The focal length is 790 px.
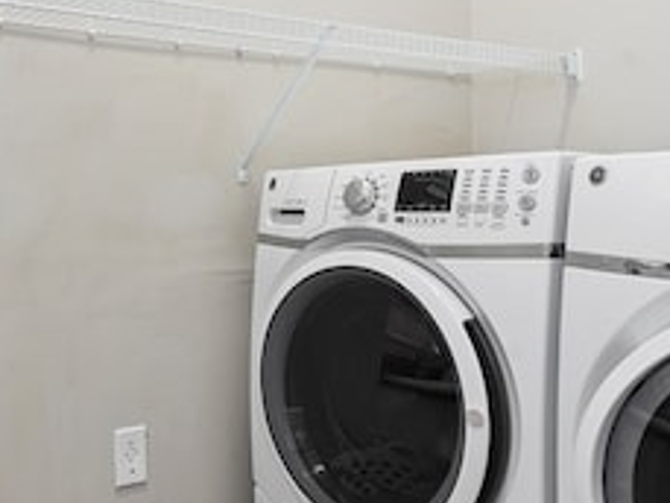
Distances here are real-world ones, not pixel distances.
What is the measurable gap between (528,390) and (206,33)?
973 millimetres

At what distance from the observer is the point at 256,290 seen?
164 cm

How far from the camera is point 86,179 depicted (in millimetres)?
1550

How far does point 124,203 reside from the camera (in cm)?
162

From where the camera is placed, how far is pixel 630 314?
1158 mm

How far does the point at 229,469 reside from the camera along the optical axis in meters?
1.82

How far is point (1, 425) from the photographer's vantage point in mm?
1452

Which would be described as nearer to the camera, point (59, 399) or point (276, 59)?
point (59, 399)

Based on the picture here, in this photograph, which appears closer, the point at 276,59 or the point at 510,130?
the point at 276,59

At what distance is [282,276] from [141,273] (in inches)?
12.1

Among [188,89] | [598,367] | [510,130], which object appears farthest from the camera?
[510,130]

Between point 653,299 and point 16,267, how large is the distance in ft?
3.41

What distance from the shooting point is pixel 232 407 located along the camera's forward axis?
1816 millimetres

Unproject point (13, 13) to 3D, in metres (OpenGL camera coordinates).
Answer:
(-0.62, 0.46, -1.41)

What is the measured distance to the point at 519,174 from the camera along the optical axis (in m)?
1.28

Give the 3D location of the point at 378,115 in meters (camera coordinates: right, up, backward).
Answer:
(0.09, 0.35, -2.12)

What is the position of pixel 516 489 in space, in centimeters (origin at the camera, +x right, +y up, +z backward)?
(24, -34, -127)

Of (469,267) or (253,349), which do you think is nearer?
(469,267)

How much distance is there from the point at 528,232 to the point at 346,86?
89 centimetres

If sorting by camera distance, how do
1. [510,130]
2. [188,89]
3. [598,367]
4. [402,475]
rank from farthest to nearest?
1. [510,130]
2. [188,89]
3. [402,475]
4. [598,367]

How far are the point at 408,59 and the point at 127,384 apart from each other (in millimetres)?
1112

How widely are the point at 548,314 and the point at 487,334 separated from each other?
0.09 metres

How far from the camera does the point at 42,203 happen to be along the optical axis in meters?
1.49
